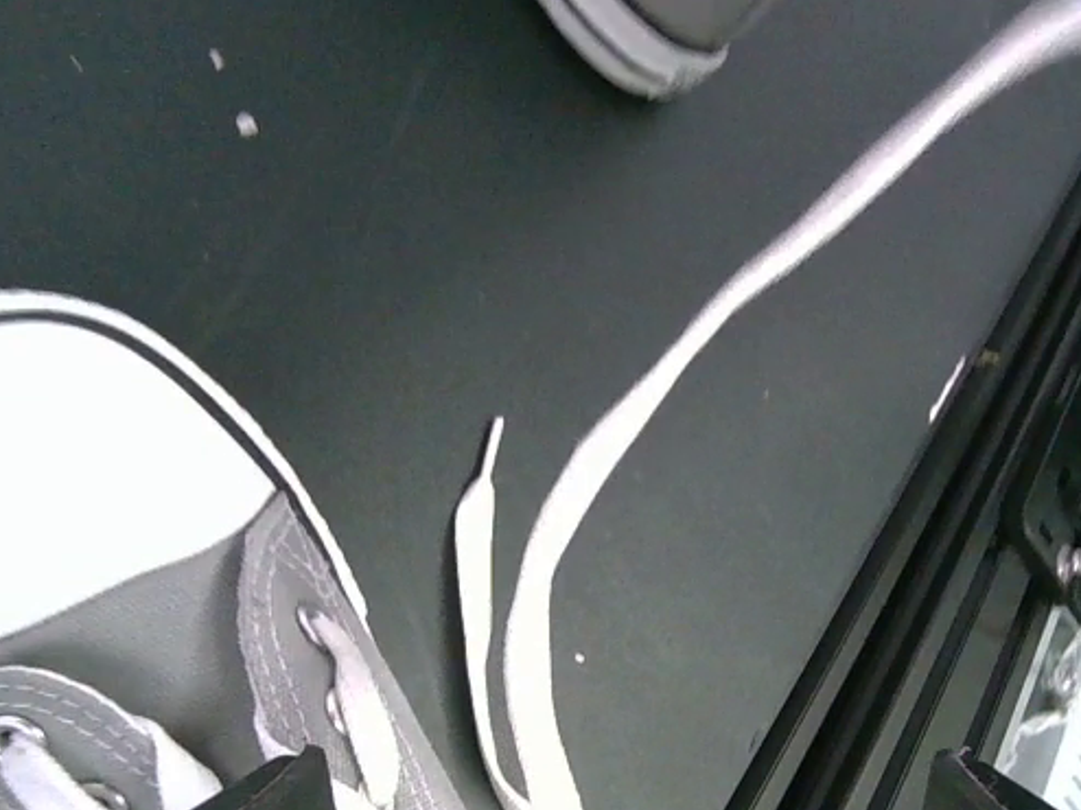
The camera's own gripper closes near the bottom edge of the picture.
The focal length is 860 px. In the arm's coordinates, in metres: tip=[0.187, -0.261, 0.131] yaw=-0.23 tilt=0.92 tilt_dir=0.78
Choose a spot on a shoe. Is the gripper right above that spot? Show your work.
Shoe: at (147, 631)
Going straight down, the gripper lands at: (404, 786)
Error right in the picture ~ -0.044 m
Error up in the picture ~ 0.024 m
Picture right, in the arm's axes = (cos(yaw), sin(yaw)) = (cos(-0.23), sin(-0.23)) = (0.974, -0.228)
Picture up, in the arm's axes = (-sin(yaw), cos(yaw)) = (0.228, 0.974)
Move = error right * picture right + error up * picture up = -0.044 * (0.974, -0.228) + 0.024 * (0.228, 0.974) = (-0.037, 0.033) m
New position = tip + move = (0.187, -0.261) + (-0.037, 0.033) = (0.150, -0.228) m
Length of the move = sqrt((-0.037)**2 + 0.033**2) = 0.050 m
Lined up (within 0.02 m)? 0.050 >= 0.02, so no
